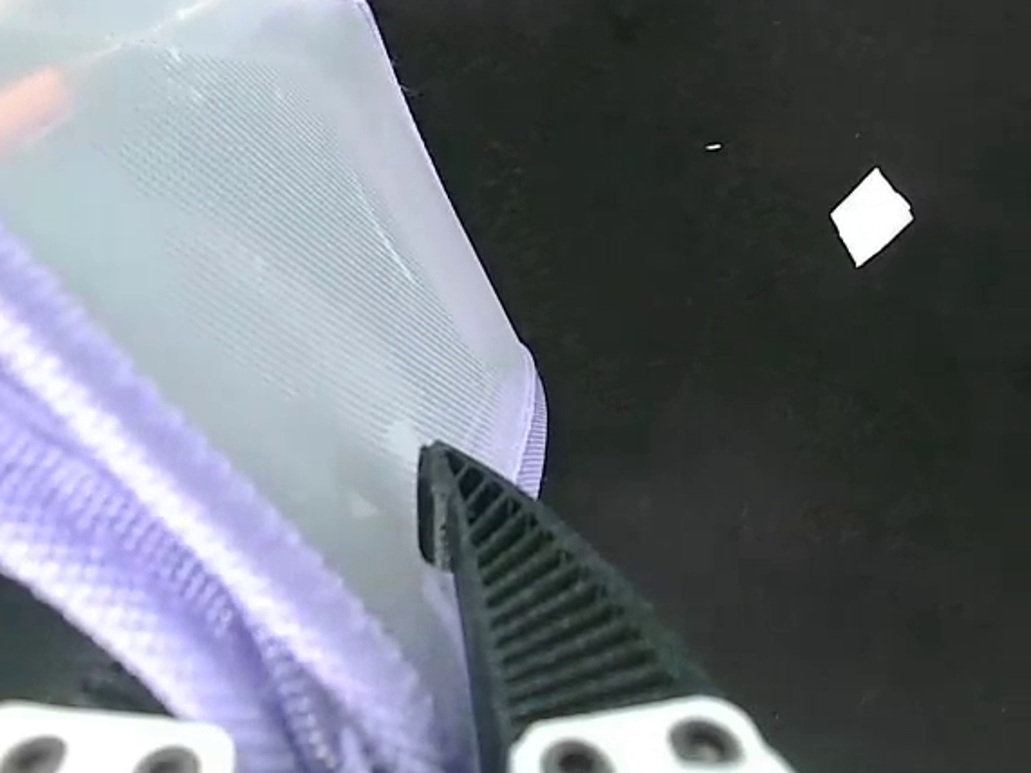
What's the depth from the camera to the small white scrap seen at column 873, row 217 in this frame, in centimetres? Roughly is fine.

26 centimeters

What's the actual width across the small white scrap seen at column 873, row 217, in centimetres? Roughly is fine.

2 centimeters

